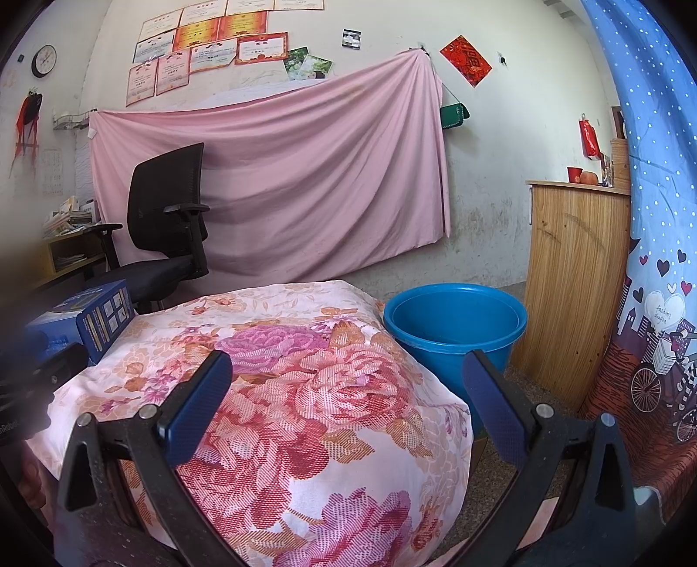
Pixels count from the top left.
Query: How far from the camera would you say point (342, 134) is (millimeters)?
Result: 1138
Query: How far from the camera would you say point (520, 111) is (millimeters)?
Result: 1330
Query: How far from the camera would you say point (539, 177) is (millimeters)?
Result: 1501
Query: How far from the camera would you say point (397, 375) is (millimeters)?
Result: 232
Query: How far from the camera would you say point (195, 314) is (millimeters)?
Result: 408
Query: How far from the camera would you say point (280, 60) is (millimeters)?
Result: 999
